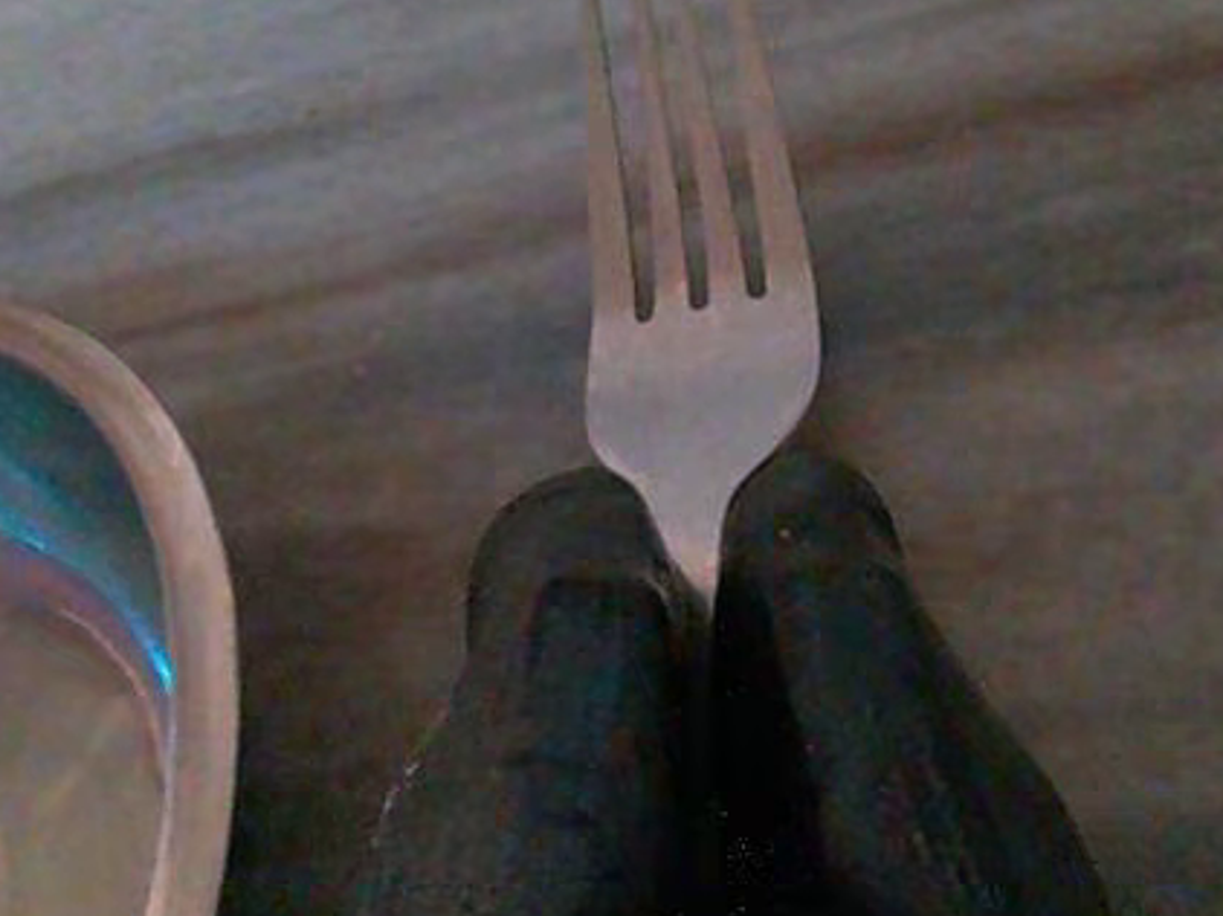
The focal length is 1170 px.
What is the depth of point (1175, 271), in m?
0.101
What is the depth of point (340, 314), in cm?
12.8
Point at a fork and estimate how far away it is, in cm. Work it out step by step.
Position in the image: (708, 320)
Edges: (594, 280), (811, 278)
Apparent span = sqrt((811 - 594)**2 + (280 - 278)**2) = 217 px
Actual span ~ 2.2 cm
Distance from the camera = focal length * actual span / apparent span = 1170 * 2.2 / 217 = 11.9 cm
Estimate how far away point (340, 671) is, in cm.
10.4
